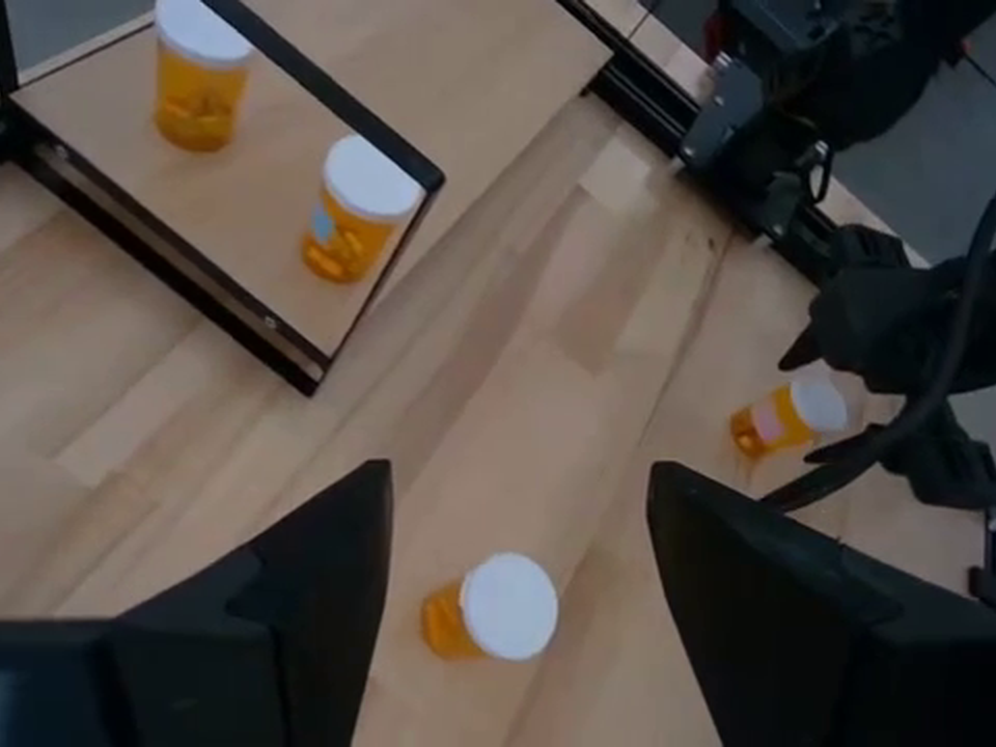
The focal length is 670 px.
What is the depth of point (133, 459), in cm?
31.6
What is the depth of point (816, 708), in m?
0.07
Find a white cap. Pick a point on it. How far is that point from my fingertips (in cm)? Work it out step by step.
Where the fingertips would meet: pixel (531, 498), depth ≈ 11.0 cm
White cap: pixel (509, 592), depth ≈ 29.8 cm
Ahead = object depth − fingertip depth = 29.8 − 11.0 = 18.8 cm
Right of the fingertips ≈ 0.8 cm
Down from the fingertips ≈ 7.5 cm
Distance = √(ahead² + right² + down²) = √(18.8² + 0.8² + 7.5²) = 20.3 cm
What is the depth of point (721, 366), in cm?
52.7
